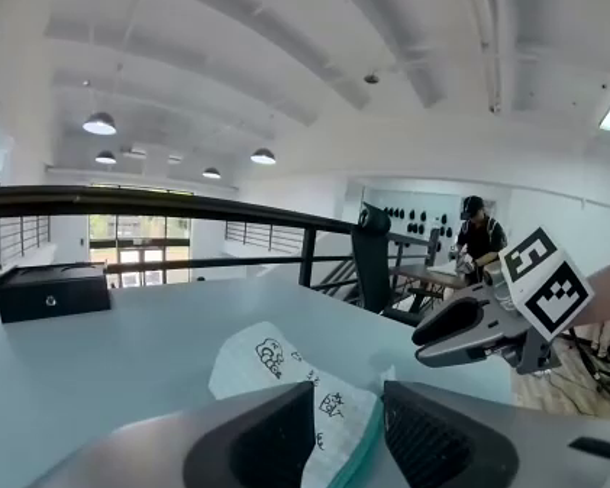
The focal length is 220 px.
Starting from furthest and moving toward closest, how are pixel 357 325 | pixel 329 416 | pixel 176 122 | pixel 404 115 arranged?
pixel 176 122 → pixel 404 115 → pixel 357 325 → pixel 329 416

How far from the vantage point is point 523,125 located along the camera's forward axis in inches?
100.89

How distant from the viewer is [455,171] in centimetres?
350.4

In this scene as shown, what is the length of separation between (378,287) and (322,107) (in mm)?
5047

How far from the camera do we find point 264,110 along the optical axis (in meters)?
5.038

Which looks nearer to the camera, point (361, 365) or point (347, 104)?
point (361, 365)

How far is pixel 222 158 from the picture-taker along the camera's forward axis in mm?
6673

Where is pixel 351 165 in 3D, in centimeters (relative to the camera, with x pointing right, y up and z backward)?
(102.4, 184.8, -497.1)

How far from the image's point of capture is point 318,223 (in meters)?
1.185

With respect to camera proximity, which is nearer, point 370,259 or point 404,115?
point 370,259

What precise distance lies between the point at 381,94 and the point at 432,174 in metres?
1.950

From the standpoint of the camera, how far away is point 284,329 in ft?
1.423

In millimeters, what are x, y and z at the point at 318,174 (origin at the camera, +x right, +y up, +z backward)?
(293, 1759, -5518)

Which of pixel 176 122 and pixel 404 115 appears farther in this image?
pixel 176 122

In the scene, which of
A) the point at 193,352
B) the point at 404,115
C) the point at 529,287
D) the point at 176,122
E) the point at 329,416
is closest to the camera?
the point at 529,287

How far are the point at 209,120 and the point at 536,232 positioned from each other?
6379mm

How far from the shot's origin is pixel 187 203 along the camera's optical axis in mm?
708

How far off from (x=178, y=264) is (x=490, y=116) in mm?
5076

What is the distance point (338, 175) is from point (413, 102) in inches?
90.93

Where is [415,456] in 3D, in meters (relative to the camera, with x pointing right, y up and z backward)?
(0.038, -0.082, -0.053)

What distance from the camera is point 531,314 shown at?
0.109m

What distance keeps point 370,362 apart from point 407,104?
509.8 cm

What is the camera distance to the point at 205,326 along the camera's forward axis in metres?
0.404
